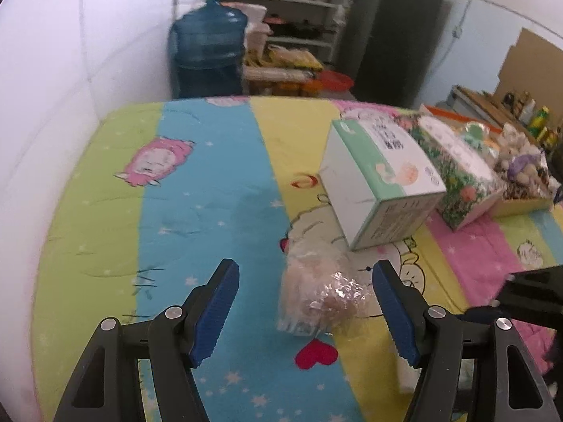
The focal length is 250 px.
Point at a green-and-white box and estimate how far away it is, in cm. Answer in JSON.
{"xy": [382, 184], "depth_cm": 15.4}
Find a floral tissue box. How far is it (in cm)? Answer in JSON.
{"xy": [474, 188], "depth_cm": 19.5}
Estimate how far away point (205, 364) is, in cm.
11.6
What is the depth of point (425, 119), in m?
0.263
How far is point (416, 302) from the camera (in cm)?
8.1
